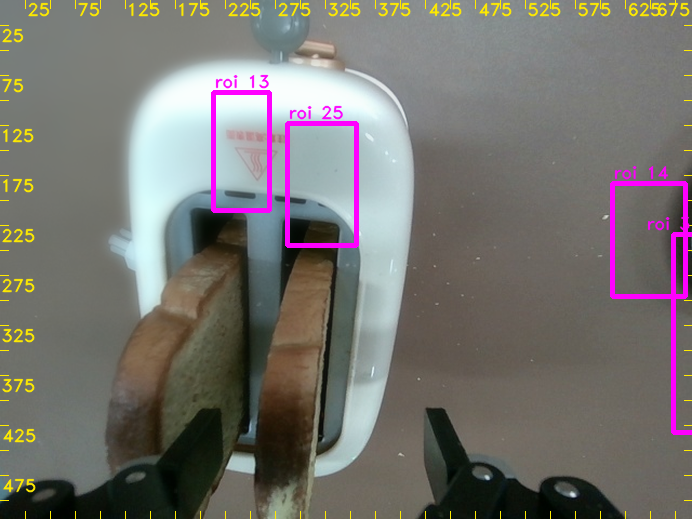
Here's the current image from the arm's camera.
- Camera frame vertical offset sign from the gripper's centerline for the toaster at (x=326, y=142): up
